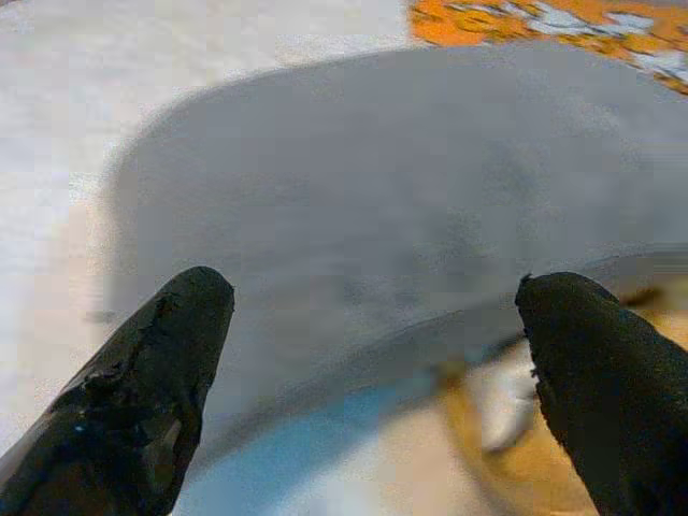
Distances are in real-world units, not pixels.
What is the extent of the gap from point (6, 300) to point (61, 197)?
11.5cm

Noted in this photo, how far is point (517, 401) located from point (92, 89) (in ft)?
1.873

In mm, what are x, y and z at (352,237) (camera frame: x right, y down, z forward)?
(3, -7, 177)

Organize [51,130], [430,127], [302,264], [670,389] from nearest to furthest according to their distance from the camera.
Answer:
[670,389] → [302,264] → [430,127] → [51,130]

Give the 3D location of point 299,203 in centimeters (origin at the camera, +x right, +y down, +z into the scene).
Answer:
(-2.0, -2.2, 18.6)

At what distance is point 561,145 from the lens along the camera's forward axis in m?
0.215

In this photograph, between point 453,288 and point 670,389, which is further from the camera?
point 453,288

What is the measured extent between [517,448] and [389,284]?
0.113 m

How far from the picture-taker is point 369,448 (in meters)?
0.250

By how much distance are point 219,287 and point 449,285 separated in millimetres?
110

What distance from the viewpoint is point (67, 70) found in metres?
0.558

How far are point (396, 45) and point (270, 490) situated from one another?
70.4 cm

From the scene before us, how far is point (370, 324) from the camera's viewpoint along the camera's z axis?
16.6 centimetres

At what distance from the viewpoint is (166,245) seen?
189 mm

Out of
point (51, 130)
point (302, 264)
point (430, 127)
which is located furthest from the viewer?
point (51, 130)

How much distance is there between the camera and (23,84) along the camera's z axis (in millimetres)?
517

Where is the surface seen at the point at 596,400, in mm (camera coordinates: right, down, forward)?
(41, 24, 71)

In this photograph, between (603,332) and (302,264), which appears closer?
(603,332)

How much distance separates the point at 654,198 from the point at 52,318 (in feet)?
1.198

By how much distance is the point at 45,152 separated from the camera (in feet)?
1.382

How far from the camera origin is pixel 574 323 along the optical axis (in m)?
0.080

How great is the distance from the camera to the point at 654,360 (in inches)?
2.57

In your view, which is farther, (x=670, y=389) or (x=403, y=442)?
(x=403, y=442)
